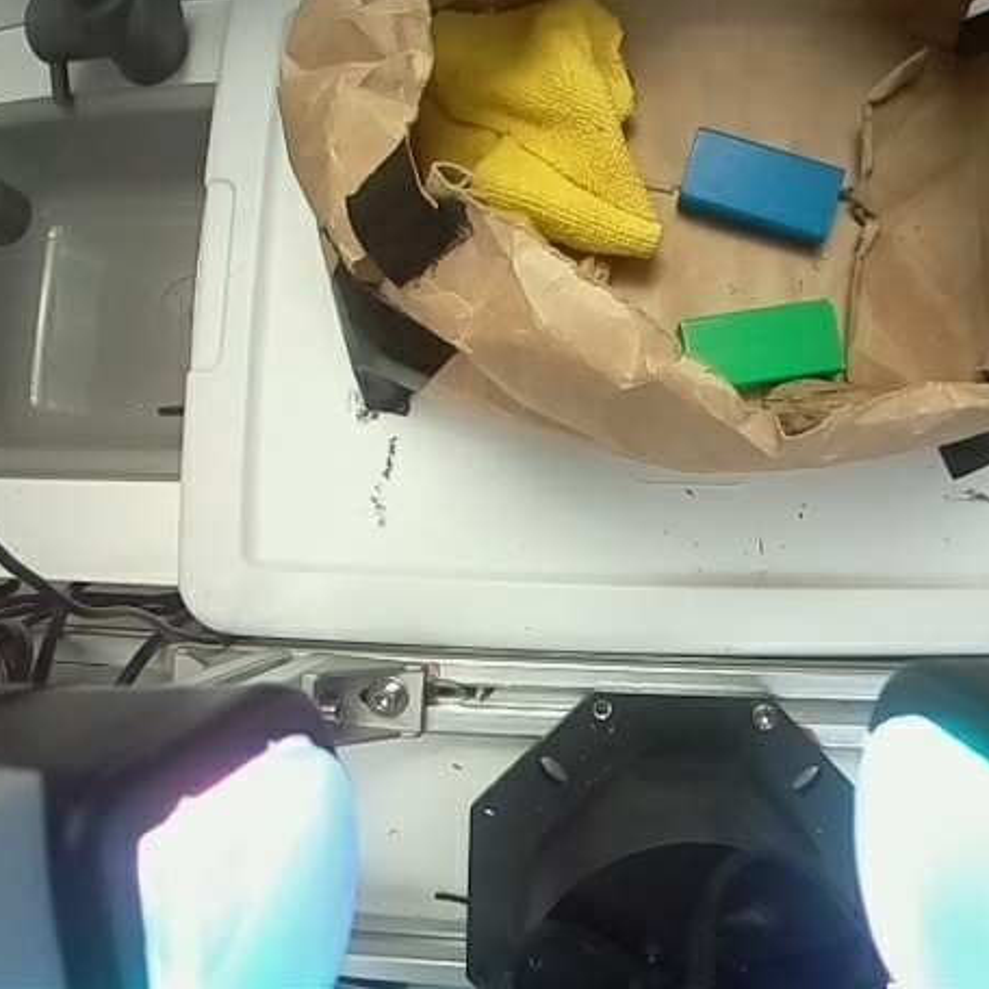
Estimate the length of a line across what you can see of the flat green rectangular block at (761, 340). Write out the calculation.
Actual span ~ 3.2 cm
Endpoints: (756, 308), (768, 387)
Span in the image = sqrt((768 - 756)**2 + (387 - 308)**2) = 80 px
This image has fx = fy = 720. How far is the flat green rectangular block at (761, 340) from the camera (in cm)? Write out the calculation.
Distance = focal length * actual span / span in the image = 720 * 3.2 / 80 = 28.8 cm
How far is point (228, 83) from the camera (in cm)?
30.2
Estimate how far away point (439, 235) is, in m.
0.17
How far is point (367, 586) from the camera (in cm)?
28.2
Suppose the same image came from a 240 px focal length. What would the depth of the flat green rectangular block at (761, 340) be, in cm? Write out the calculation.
Distance = focal length * actual span / span in the image = 240 * 3.2 / 80 = 9.6 cm
